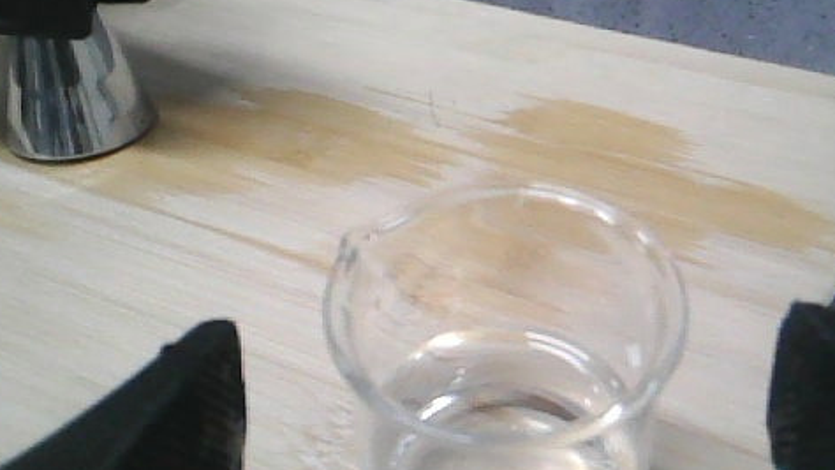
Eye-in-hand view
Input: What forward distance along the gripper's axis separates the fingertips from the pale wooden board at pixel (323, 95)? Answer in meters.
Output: 0.157 meters
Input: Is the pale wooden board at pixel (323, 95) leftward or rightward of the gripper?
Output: left
